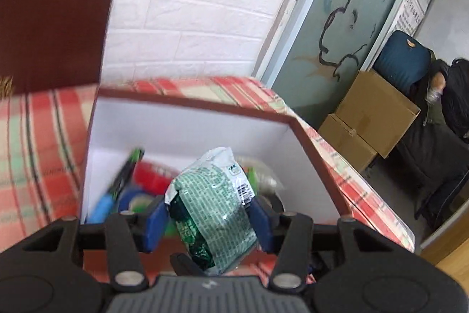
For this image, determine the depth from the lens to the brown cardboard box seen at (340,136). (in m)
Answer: 1.211 meters
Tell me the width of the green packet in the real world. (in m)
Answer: 0.047 meters
